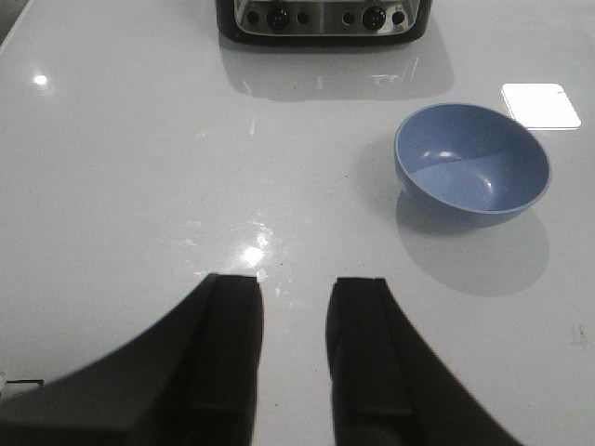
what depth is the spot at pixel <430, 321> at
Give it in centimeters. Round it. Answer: Somewhere near 37 cm.
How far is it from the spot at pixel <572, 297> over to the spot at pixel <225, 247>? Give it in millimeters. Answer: 297 mm
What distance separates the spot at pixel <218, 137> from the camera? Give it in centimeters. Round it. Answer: Maybe 49 cm.
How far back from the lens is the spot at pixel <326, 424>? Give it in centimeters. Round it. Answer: Maybe 32 cm.
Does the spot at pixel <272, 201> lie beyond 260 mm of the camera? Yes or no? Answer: yes
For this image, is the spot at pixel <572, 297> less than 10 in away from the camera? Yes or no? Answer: no
